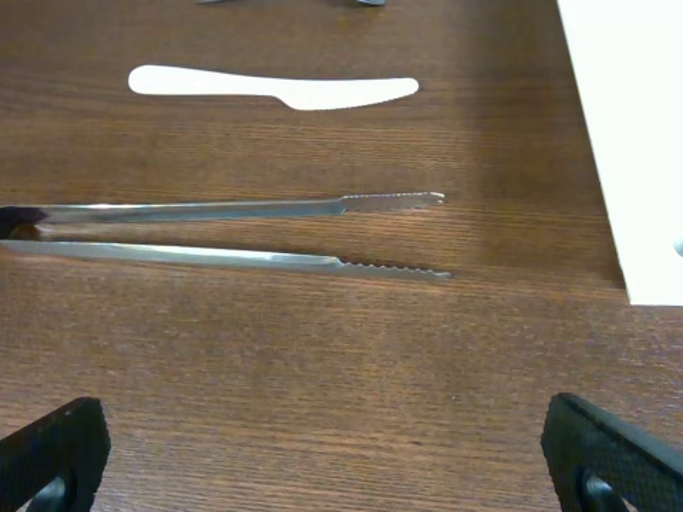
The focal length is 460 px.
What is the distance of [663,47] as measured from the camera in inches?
10.11

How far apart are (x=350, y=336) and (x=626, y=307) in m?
0.118

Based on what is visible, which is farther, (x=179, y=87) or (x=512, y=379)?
(x=179, y=87)

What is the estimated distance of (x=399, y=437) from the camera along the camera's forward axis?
0.181 metres

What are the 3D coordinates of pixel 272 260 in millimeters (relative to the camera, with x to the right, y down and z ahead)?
(-33, 2, 220)

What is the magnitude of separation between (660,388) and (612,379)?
0.018 meters

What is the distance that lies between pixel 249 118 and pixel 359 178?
0.077m

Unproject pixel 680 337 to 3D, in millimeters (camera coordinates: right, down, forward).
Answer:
(138, 33, 190)

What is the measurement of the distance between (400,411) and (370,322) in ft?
0.129

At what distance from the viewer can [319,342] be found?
0.659 ft

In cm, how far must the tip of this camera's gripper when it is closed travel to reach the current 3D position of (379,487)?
9.6

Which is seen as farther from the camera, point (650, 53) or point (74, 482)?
point (650, 53)

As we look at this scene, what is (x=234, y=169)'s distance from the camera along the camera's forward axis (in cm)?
24.7

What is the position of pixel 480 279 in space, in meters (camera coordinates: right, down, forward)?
(0.062, 0.010, 0.208)

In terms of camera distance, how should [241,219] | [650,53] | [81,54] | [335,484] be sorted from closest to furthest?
[335,484]
[241,219]
[650,53]
[81,54]

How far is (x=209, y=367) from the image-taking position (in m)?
0.199

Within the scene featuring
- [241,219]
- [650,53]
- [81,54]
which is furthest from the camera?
[81,54]

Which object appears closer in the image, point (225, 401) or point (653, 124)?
point (225, 401)

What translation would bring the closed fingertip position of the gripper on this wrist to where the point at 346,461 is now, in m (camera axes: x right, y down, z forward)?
(0.005, 0.046, 0.083)

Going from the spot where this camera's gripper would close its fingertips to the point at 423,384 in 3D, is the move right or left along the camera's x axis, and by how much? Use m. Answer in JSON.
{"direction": "right", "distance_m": 0.037}

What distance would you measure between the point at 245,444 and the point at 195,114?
18.5 centimetres

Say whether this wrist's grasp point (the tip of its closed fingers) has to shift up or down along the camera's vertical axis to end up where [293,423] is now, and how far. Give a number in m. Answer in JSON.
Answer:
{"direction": "down", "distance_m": 0.034}

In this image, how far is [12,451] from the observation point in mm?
68

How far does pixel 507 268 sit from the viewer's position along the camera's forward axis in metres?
0.210

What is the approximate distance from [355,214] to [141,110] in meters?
0.150

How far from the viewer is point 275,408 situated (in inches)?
7.45

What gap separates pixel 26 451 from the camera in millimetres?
70
